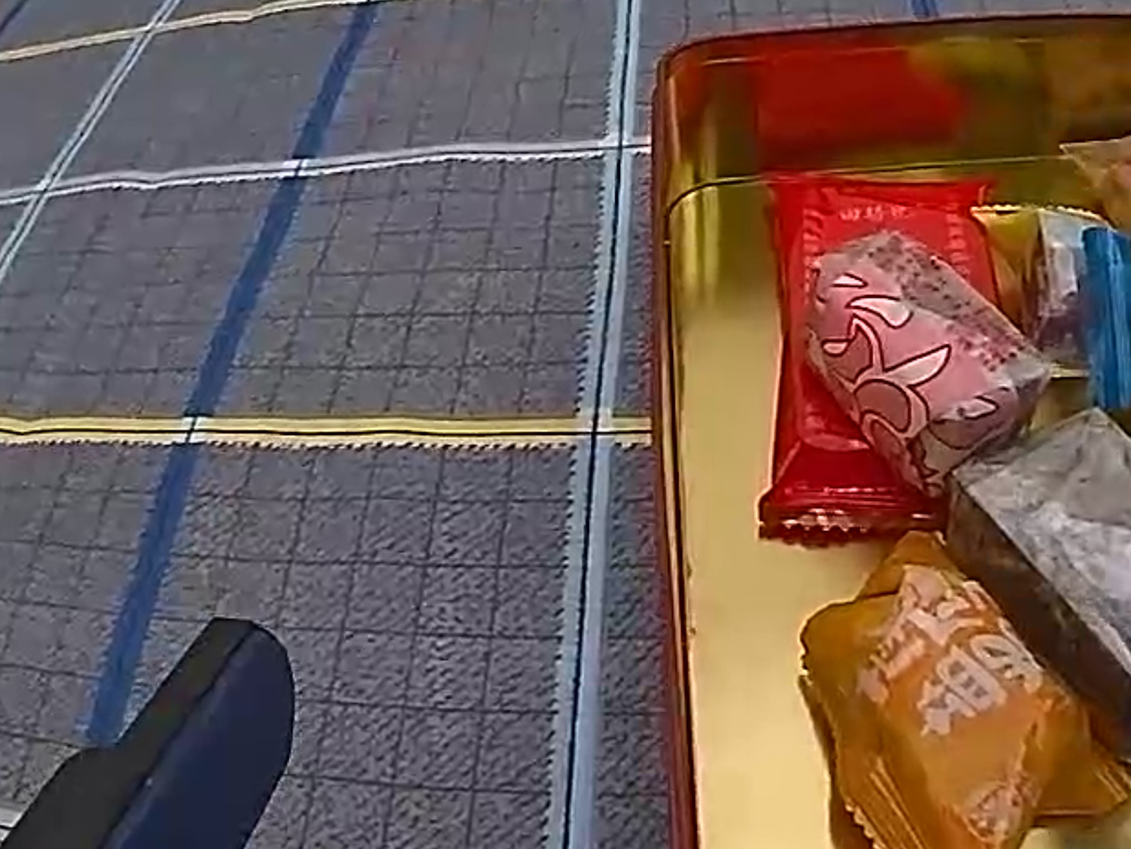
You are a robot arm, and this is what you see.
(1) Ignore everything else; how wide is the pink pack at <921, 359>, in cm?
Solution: 3.5 centimetres
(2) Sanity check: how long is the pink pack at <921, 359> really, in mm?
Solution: 52 millimetres
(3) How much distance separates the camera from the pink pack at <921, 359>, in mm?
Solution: 209 millimetres
